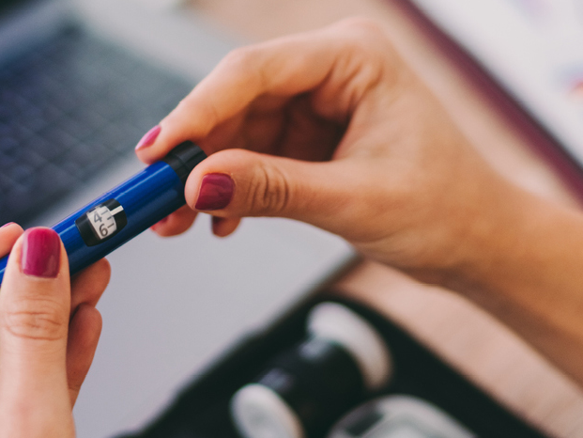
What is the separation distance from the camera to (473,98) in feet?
2.42

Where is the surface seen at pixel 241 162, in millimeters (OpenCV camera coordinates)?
(-24, -27, 422)

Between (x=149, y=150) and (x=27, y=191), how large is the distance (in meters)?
0.21

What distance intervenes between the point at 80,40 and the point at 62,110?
0.26 ft

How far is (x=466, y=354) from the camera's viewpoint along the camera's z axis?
58cm

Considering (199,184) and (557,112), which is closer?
(199,184)

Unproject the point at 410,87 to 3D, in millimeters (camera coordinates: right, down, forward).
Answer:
(66, -73, 507)

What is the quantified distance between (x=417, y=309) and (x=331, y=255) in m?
0.07

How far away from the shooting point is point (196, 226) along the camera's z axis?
60cm

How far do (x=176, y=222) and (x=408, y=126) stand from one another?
0.45 ft

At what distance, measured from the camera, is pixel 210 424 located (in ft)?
1.66

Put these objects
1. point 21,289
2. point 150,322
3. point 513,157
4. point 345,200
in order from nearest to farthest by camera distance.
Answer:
1. point 21,289
2. point 345,200
3. point 150,322
4. point 513,157

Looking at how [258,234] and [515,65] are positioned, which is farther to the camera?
[515,65]

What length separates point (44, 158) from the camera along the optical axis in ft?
2.12

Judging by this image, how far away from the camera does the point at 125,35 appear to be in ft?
2.43

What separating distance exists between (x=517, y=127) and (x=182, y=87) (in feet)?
0.86

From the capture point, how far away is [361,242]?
497 millimetres

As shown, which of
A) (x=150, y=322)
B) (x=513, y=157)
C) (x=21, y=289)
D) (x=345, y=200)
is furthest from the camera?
(x=513, y=157)

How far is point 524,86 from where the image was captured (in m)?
0.73

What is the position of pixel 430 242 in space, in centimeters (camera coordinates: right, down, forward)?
(8, 1, 50)

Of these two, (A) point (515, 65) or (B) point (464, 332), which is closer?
(B) point (464, 332)

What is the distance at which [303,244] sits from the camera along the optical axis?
1.99 feet
